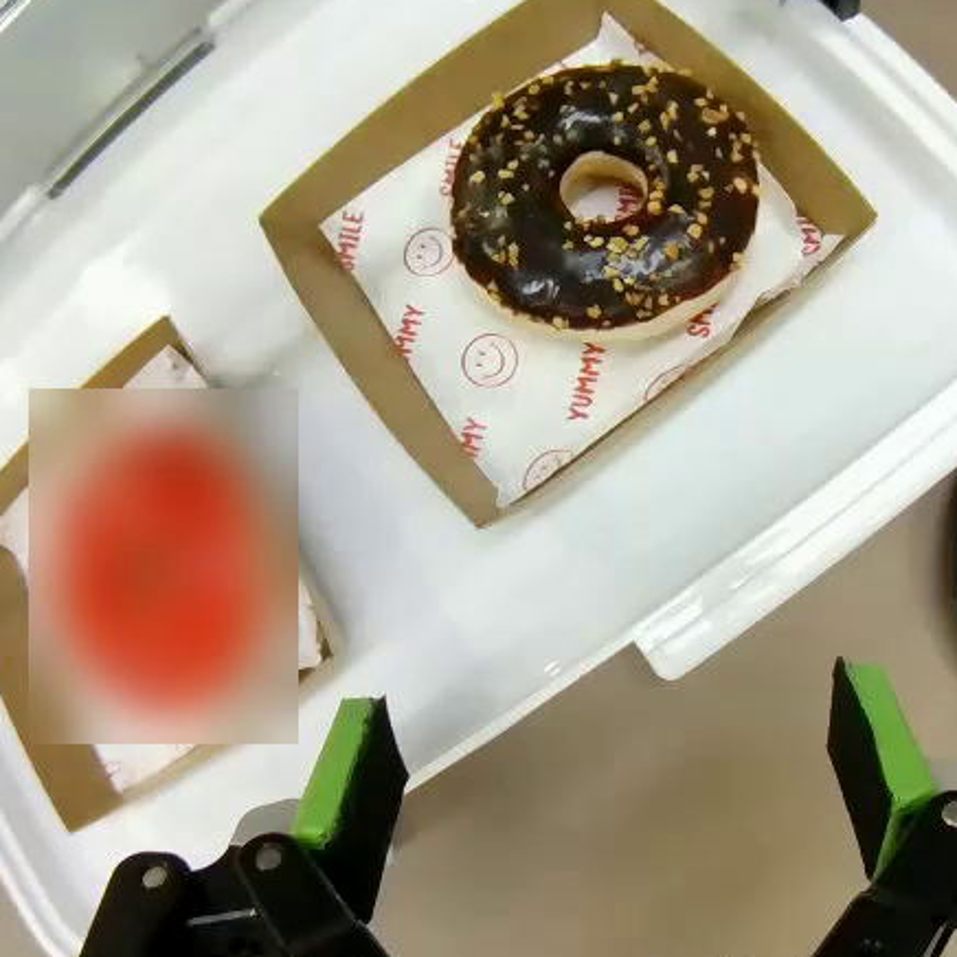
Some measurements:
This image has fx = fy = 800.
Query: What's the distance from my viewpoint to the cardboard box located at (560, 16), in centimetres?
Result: 24 cm.
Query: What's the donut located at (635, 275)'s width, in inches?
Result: 4 in.
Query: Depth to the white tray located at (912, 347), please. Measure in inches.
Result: 9 in.
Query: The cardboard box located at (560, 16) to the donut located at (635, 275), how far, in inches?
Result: 4 in.
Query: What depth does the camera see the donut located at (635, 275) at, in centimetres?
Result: 21 cm.
